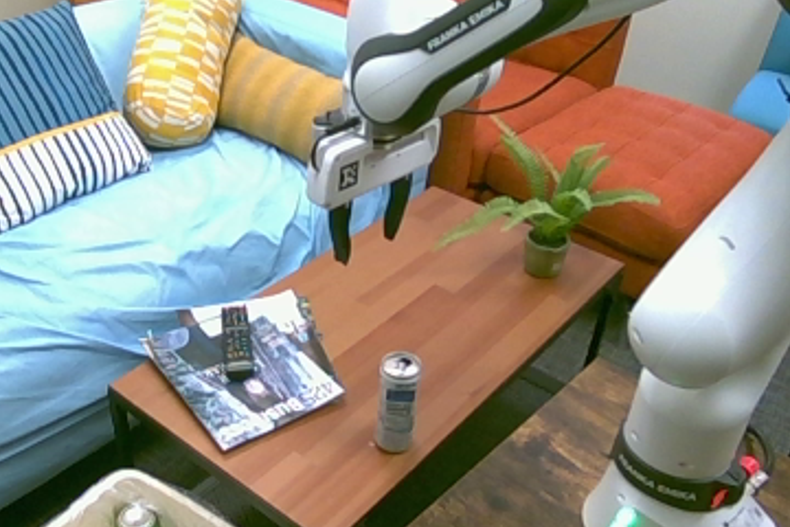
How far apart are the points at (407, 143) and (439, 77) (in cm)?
25.6
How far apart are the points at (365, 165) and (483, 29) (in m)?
0.28
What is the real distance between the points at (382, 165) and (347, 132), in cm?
7.2
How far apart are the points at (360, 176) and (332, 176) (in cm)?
5.0
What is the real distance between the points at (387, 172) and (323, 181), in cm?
10.5
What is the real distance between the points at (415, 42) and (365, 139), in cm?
20.3
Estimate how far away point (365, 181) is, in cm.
102.3
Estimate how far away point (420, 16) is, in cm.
89.9
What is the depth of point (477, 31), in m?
0.76
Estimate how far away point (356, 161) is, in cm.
100.1
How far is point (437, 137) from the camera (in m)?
1.08
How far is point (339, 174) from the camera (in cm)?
98.6
